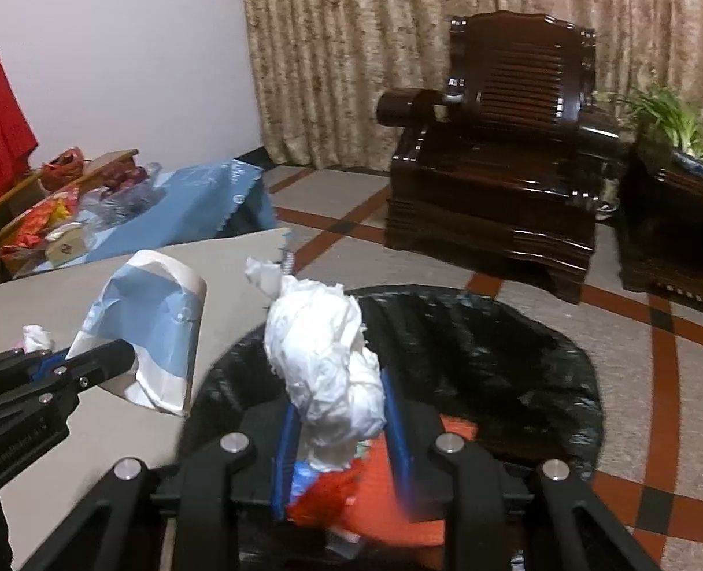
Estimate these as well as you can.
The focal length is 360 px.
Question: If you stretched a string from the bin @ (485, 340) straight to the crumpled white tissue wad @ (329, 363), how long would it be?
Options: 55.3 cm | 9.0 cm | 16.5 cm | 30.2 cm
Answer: 30.2 cm

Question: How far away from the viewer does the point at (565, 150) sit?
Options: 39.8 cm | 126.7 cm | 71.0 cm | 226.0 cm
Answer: 126.7 cm

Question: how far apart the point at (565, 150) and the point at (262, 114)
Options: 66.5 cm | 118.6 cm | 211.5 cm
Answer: 211.5 cm

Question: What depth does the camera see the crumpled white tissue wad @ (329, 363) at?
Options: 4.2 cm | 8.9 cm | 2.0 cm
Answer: 8.9 cm

